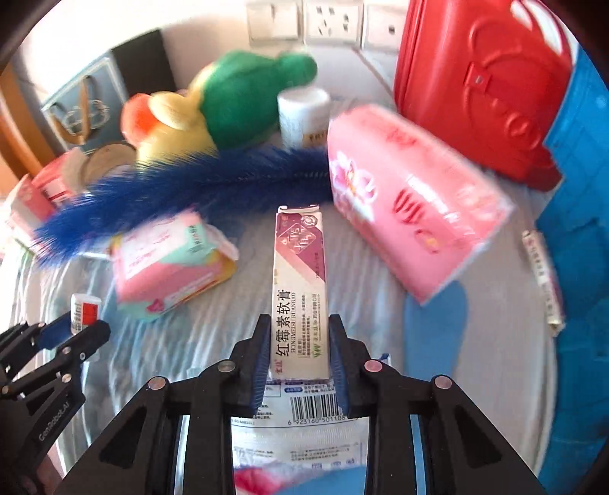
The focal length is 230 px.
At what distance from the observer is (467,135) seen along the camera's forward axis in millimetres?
187

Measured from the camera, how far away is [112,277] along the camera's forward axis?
0.169m

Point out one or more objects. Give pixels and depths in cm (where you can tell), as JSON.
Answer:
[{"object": "red case", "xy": [487, 84]}, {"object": "long pink-and-white ointment box", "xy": [300, 293], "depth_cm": 12.0}, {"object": "blue crate", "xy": [579, 229]}, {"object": "white plastic packet", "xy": [305, 419]}]

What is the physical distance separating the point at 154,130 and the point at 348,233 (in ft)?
0.610

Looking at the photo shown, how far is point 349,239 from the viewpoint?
183mm

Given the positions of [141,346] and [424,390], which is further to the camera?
[141,346]

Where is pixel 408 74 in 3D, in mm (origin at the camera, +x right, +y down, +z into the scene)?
(124, -211, 183)

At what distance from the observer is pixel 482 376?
12.1 cm

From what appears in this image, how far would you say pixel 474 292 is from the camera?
0.153 m

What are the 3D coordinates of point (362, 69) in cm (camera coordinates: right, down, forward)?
(9.7, -28.9, 26.1)

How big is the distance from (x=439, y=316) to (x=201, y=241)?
0.559ft

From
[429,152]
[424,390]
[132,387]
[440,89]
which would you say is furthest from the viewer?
[440,89]

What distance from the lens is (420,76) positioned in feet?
0.544

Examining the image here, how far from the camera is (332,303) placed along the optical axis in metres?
0.159

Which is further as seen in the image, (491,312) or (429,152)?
(491,312)

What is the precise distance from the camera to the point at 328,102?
0.530 feet

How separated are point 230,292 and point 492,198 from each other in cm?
17.4
